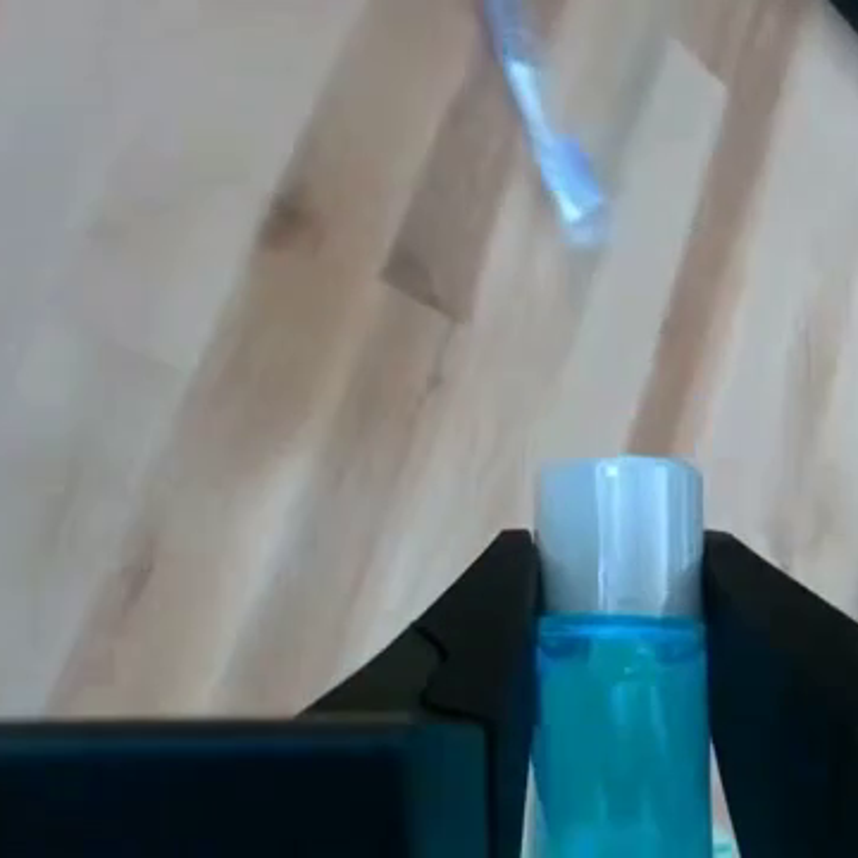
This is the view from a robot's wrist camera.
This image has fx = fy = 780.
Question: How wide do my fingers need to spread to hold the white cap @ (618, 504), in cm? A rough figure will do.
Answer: 2

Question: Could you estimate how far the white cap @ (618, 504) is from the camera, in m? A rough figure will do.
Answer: 0.09

